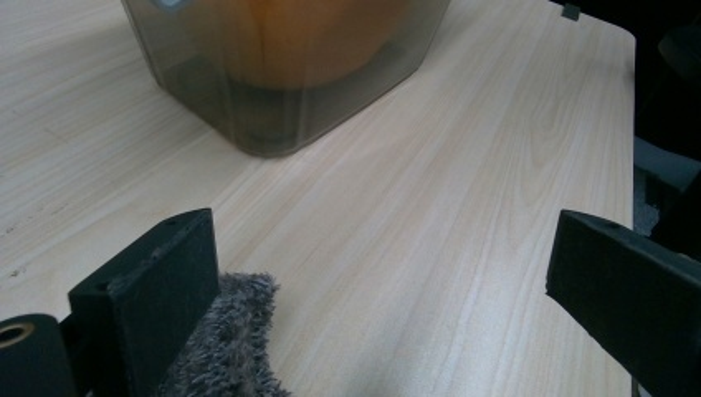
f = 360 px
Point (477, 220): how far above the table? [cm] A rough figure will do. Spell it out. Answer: zero centimetres
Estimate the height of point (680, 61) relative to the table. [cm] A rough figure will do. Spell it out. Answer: four centimetres
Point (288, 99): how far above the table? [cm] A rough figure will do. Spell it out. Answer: four centimetres
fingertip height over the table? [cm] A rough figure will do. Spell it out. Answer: seven centimetres
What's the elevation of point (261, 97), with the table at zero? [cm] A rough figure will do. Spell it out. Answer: five centimetres
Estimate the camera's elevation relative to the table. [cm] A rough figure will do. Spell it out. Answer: sixteen centimetres
